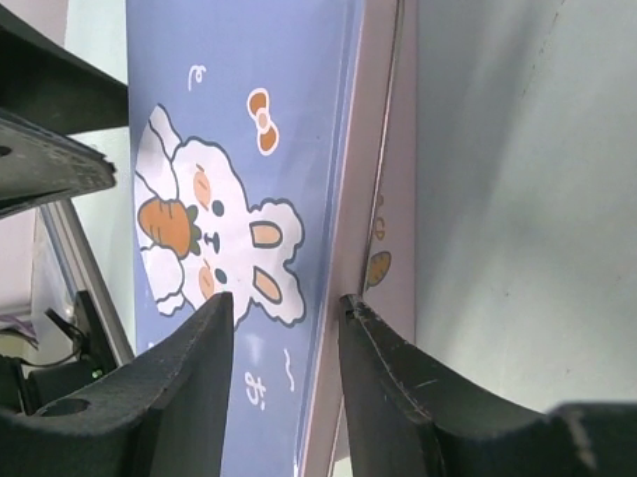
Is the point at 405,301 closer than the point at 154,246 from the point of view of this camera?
Yes

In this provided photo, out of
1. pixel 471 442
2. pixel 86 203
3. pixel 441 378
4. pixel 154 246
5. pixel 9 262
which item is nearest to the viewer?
pixel 471 442

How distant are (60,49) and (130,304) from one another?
27.3 cm

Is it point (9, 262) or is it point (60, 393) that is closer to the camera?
point (60, 393)

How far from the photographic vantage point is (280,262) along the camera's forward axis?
0.161 metres

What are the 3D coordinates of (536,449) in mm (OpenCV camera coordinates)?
(15, 15, 38)

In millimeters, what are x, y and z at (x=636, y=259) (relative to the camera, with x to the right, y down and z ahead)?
(81, 5, 142)

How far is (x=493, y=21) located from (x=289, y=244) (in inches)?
3.60

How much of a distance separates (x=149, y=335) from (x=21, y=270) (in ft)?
1.973

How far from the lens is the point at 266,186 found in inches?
6.24

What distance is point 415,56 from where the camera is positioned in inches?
7.19

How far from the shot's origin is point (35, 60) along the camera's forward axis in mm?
218

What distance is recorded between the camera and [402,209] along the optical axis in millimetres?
179

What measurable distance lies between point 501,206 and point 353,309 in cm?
6.9

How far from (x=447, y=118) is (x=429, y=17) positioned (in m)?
0.035

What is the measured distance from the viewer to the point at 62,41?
0.542m

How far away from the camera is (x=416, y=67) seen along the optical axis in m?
0.181

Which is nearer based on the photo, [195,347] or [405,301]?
[195,347]

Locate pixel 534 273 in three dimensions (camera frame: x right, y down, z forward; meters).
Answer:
(0.063, 0.010, 0.164)

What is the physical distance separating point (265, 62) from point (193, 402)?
0.319 feet

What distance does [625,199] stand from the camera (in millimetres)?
143

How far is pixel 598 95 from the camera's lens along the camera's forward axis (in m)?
0.146

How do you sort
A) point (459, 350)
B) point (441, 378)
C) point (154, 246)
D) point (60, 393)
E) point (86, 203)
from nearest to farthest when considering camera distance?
1. point (441, 378)
2. point (459, 350)
3. point (154, 246)
4. point (60, 393)
5. point (86, 203)
